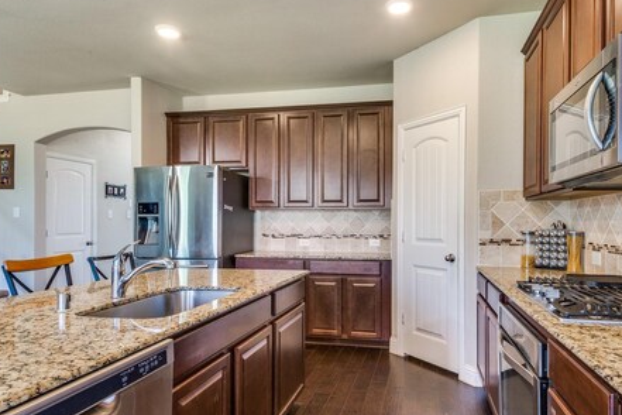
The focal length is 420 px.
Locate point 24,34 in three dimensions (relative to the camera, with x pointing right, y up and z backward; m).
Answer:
(-2.20, 1.33, -3.46)

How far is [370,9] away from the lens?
287cm

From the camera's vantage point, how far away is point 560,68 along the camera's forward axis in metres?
2.05

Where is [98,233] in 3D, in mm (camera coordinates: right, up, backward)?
(-3001, -385, -6155)

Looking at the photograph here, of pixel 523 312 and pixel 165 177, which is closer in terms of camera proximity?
pixel 523 312

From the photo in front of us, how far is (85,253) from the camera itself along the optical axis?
5946 mm

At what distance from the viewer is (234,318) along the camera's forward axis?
1.70 metres

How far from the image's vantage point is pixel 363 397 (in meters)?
2.73

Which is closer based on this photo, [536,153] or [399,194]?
[536,153]

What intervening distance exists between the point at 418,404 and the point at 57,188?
16.7 feet

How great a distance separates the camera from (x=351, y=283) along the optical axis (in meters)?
3.81

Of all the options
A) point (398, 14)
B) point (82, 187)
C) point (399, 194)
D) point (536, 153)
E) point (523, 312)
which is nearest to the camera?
point (523, 312)

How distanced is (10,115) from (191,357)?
5075mm

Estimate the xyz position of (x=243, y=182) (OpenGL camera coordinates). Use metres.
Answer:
(-0.68, 0.25, -4.39)

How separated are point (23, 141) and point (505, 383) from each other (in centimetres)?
550

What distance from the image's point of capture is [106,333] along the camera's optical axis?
1228 mm

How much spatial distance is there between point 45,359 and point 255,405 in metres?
1.10

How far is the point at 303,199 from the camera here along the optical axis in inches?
167

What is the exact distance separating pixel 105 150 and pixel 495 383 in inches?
237

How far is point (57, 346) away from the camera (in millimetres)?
1111

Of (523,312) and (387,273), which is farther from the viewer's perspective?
(387,273)

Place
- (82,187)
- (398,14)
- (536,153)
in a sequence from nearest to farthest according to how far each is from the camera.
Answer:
(536,153)
(398,14)
(82,187)

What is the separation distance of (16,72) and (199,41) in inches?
82.4
